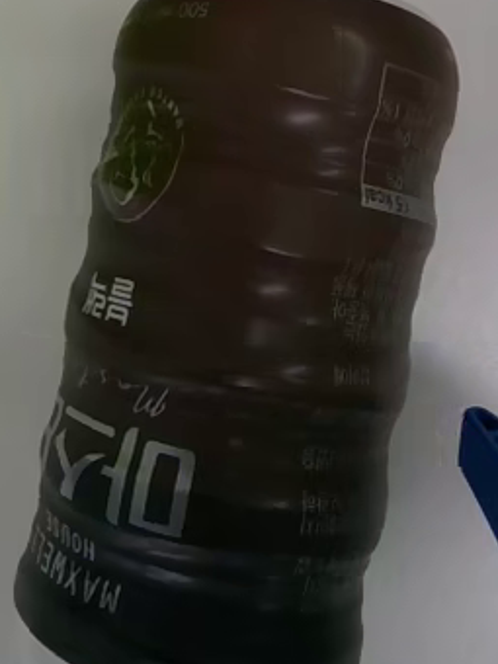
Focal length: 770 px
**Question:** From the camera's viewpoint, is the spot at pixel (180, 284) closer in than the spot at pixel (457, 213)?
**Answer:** Yes.

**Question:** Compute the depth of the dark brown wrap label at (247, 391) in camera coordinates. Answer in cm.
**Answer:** Estimated at 12.7 centimeters.

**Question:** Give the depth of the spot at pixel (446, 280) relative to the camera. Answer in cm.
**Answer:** Maybe 18.0 centimeters.

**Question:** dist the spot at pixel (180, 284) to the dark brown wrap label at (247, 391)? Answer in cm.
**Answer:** ~2.0 centimeters

